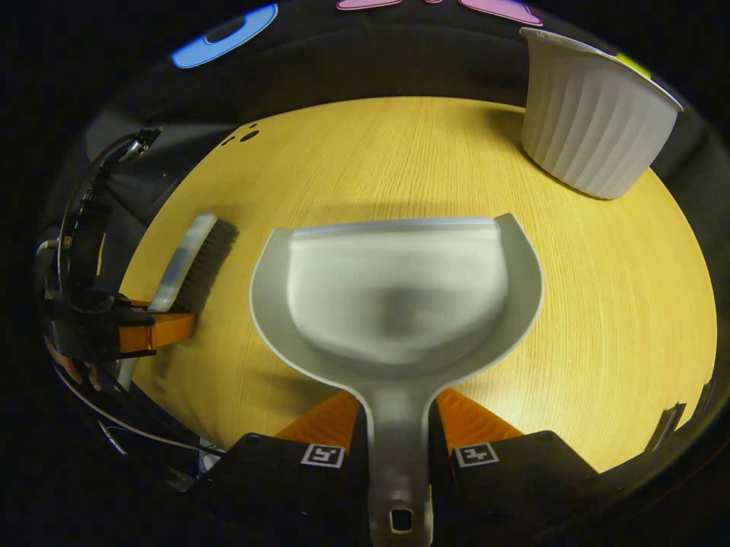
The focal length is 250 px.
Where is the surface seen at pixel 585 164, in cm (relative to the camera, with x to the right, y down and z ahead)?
(25.3, -15.4, 16.9)

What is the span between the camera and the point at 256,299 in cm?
15.5

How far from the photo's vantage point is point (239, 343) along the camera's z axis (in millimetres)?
207

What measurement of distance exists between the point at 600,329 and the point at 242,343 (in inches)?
13.36

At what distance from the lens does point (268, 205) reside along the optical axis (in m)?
0.29

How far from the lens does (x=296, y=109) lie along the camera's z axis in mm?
488

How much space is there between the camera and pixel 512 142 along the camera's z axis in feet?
0.92

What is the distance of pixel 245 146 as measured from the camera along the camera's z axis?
42.5 centimetres

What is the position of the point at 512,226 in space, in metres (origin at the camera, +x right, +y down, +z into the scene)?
(0.108, -0.041, 0.153)

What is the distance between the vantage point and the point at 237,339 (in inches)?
8.23

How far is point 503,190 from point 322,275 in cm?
22.6

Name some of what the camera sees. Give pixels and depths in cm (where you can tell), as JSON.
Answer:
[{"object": "broom", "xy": [193, 262], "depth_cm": 22.4}, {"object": "white ribbed garbage bin", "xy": [593, 122]}, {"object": "dustpan", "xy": [395, 300], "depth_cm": 17.2}]

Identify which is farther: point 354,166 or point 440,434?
point 354,166

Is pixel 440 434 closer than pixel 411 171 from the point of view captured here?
Yes

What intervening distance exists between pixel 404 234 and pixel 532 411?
192 mm

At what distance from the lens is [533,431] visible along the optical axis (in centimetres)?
11.5

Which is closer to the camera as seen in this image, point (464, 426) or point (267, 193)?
point (464, 426)

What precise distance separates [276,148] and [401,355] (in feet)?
1.44
